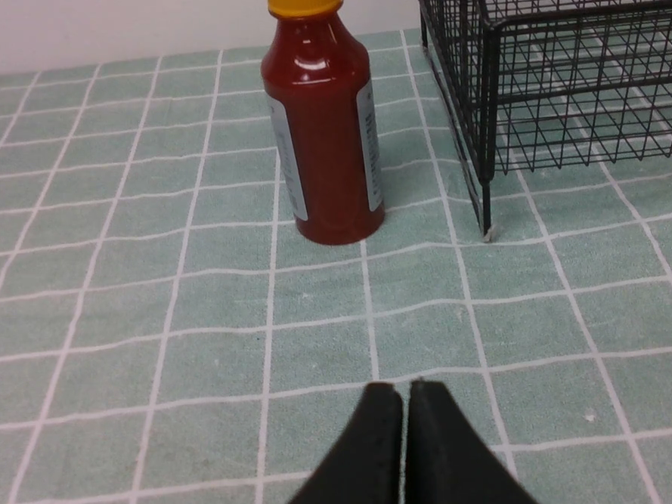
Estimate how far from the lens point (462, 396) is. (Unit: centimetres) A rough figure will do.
28
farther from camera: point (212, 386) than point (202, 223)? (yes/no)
No
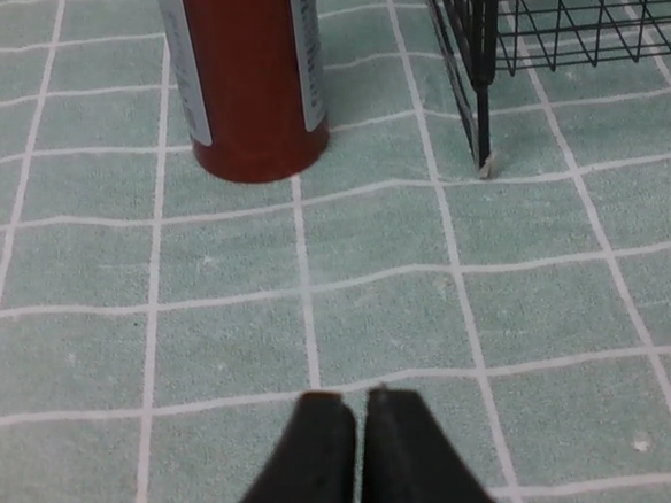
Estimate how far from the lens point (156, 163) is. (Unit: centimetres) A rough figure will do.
37
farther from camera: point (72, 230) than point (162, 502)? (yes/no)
Yes
